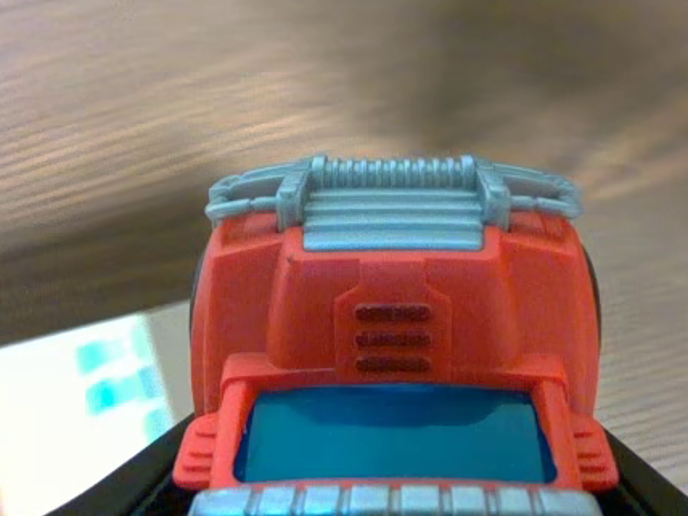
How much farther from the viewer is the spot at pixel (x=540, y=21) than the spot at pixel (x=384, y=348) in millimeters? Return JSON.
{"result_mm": 181}
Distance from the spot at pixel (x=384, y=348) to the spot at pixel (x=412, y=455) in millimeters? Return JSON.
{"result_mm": 13}
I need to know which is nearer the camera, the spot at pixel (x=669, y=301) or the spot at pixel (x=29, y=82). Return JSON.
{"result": "spot at pixel (x=669, y=301)"}
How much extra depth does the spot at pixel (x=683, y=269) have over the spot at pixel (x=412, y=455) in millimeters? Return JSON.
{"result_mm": 178}
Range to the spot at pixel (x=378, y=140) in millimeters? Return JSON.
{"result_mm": 267}
